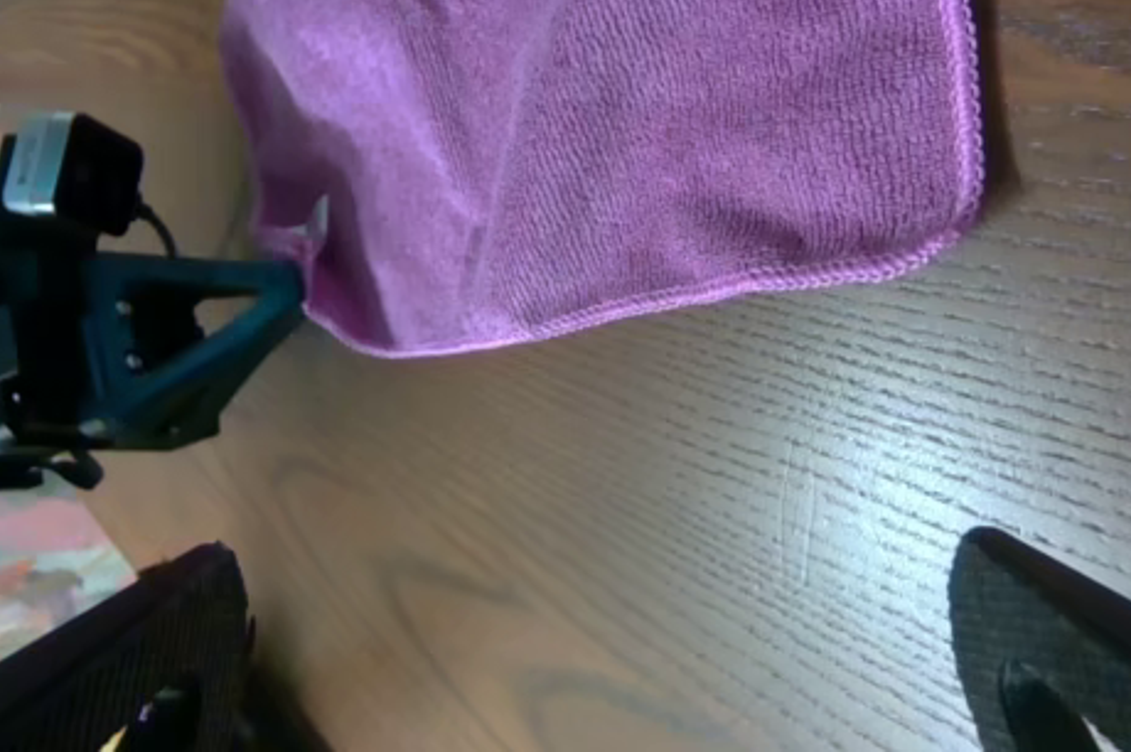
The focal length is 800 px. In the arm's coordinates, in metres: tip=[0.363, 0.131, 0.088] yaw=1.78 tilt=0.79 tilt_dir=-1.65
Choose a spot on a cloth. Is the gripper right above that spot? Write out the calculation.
Cloth: at (601, 74)
Going straight down, the gripper lands at: (921, 398)
Gap right in the image ~ -0.090 m
Gap up in the image ~ 0.068 m
Image right, in the arm's axes = (cos(yaw), sin(yaw)) = (cos(1.78), sin(1.78)) = (-0.208, 0.978)
Image up, in the arm's axes = (-sin(yaw), cos(yaw)) = (-0.978, -0.208)
Move = gap right * image right + gap up * image up = -0.090 * (-0.208, 0.978) + 0.068 * (-0.978, -0.208) = (-0.048, -0.102) m
New position = tip + move = (0.363, 0.131) + (-0.048, -0.102) = (0.315, 0.029) m
Length of the move = sqrt((-0.048)**2 + (-0.102)**2) = 0.113 m
Lined up (within 0.02 m)? 0.113 >= 0.02, so no
